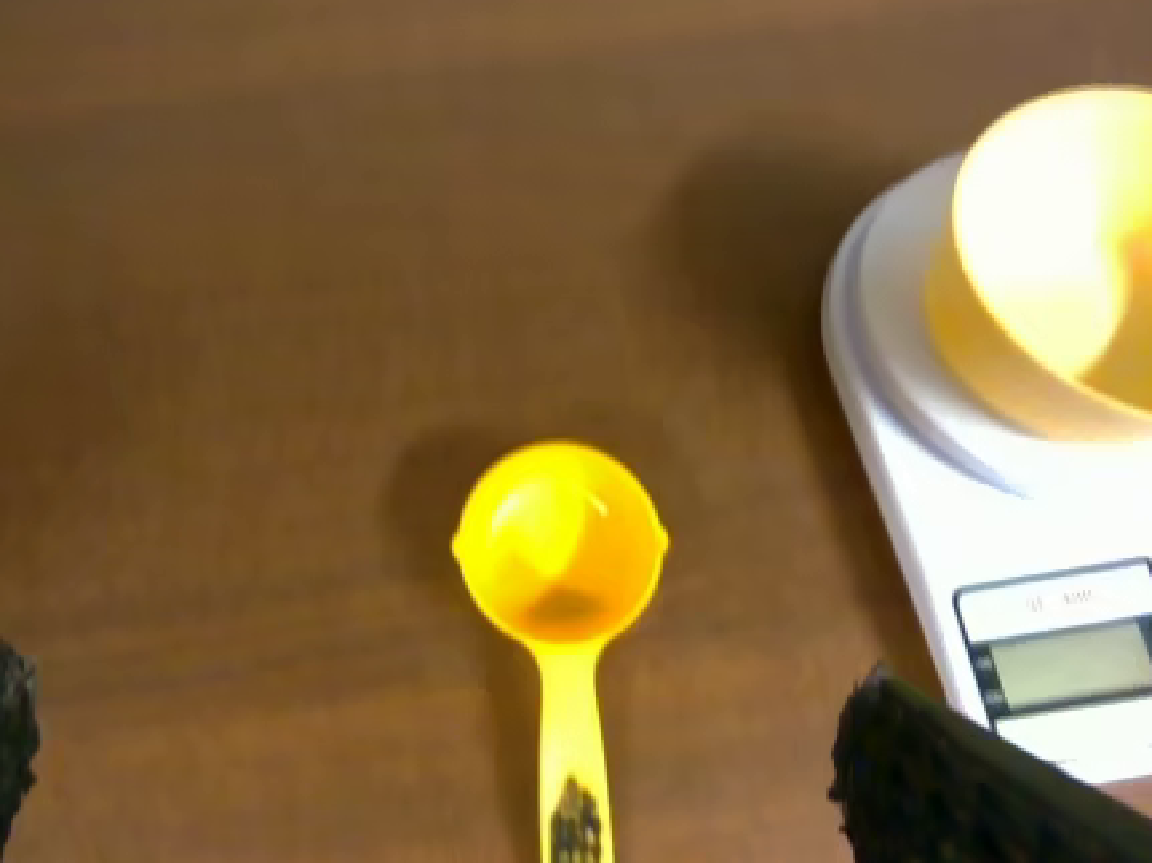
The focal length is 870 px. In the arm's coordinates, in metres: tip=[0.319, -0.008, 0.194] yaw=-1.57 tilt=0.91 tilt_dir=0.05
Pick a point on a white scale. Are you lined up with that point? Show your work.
White scale: pixel (1099, 554)
Where the gripper would land, going straight down: (479, 795)
Offset right in the picture: about 0.203 m
Offset up in the picture: about 0.073 m
Picture right, in the arm's axes = (cos(yaw), sin(yaw)) = (cos(-1.57), sin(-1.57)) = (0.001, -1.000)
Picture up, in the arm's axes = (-sin(yaw), cos(yaw)) = (1.000, 0.001)
Move = offset right * picture right + offset up * picture up = 0.203 * (0.001, -1.000) + 0.073 * (1.000, 0.001) = (0.073, -0.203) m
Goal = tip + move = (0.319, -0.008) + (0.073, -0.203) = (0.392, -0.211) m
Distance to move = sqrt(0.073^2 + (-0.203)^2) = 0.216 m
Lined up (within 0.02 m)? 0.216 >= 0.02, so no
